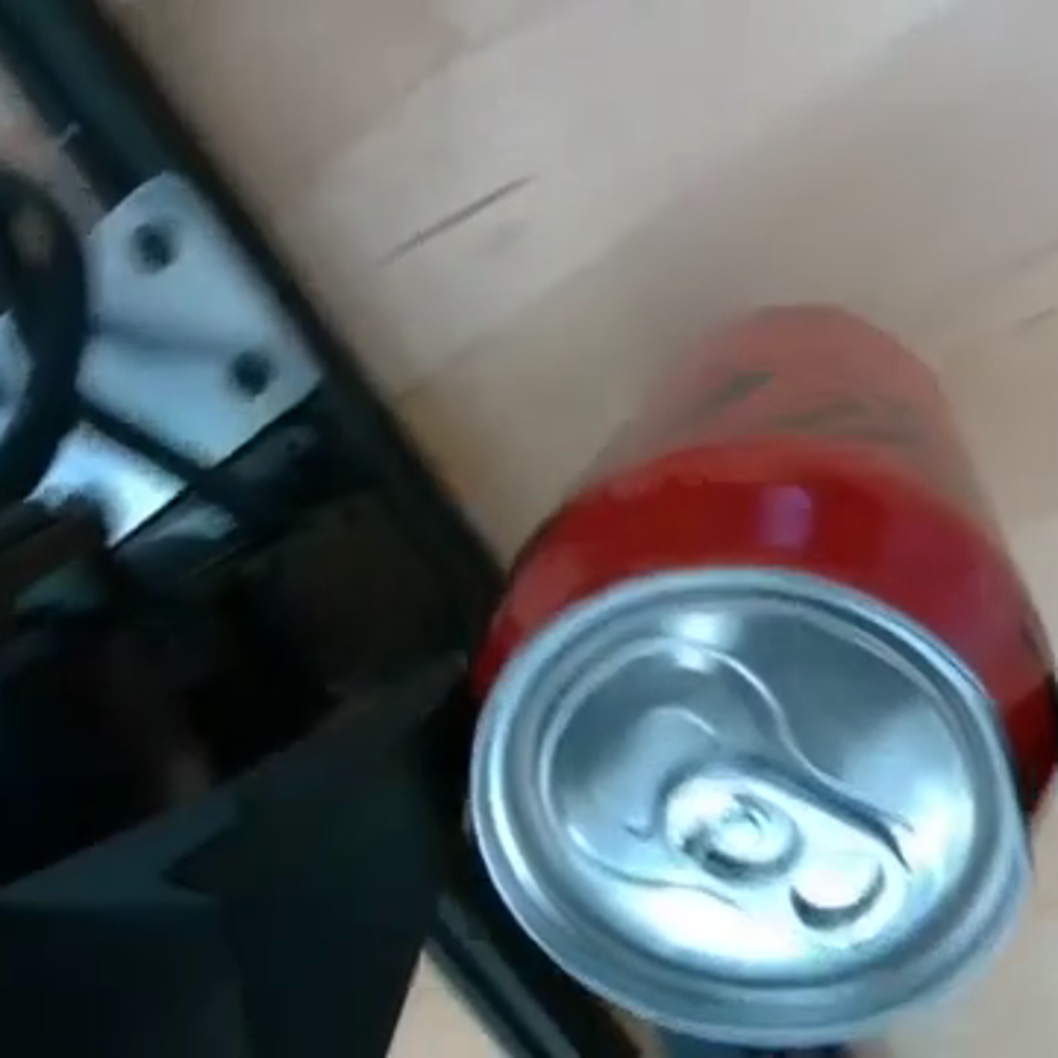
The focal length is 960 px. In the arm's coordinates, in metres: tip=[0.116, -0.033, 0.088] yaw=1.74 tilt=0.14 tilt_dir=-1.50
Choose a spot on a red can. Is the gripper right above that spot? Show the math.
Red can: pixel (742, 589)
Going straight down, the gripper lands at: (751, 706)
Error right in the picture ≈ -0.001 m
Error up in the picture ≈ 0.020 m
Picture right, in the arm's axes = (cos(yaw), sin(yaw)) = (cos(1.74), sin(1.74)) = (-0.168, 0.986)
Picture up, in the arm's axes = (-sin(yaw), cos(yaw)) = (-0.986, -0.168)
Move = error right × picture right + error up × picture up = -0.001 × (-0.168, 0.986) + 0.020 × (-0.986, -0.168) = (-0.020, -0.004) m
Target = tip + move = (0.116, -0.033) + (-0.020, -0.004) = (0.096, -0.037) m
Length of the move = √((-0.020)² + (-0.004)²) = 0.02040 m
Lined up (within 0.02 m)? 0.02040 ≥ 0.02, so no
